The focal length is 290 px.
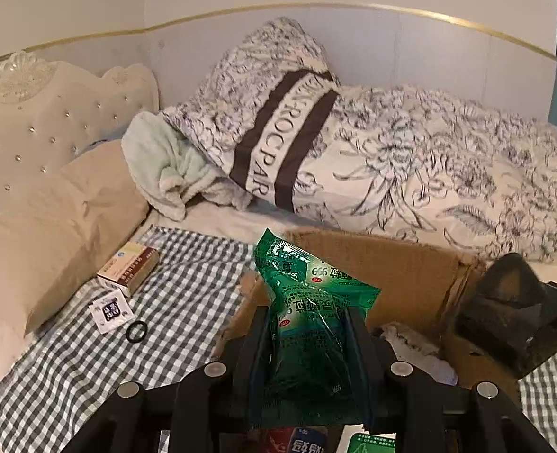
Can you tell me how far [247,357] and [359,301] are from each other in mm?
67

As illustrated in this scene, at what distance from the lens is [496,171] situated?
499 mm

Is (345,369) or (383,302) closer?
(345,369)

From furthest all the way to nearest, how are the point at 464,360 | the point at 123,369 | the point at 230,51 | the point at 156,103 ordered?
1. the point at 156,103
2. the point at 230,51
3. the point at 123,369
4. the point at 464,360

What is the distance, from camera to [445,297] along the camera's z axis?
30.5 centimetres

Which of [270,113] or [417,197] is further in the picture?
[270,113]

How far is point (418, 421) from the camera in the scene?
5.2 centimetres

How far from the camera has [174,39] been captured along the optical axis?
1282mm

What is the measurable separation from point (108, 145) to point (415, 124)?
2.479ft

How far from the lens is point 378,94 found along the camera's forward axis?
2.367ft

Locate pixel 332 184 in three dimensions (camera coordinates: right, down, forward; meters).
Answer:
(0.092, -0.074, 0.498)

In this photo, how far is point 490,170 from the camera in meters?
0.494

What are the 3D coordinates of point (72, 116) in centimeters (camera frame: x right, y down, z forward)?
(-91.1, -48.5, 97.8)

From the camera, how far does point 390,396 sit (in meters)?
0.068

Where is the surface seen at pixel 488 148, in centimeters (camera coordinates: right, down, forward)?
(52.2, -20.8, 57.9)

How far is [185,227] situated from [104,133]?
3.084ft

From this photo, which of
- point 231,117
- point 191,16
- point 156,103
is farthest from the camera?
point 156,103

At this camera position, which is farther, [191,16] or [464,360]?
[191,16]

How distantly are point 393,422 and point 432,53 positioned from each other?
127.0 cm

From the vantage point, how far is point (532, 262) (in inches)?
17.99

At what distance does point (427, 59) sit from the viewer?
0.926 meters

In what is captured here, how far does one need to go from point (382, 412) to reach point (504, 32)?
137.2cm

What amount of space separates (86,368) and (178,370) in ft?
0.479
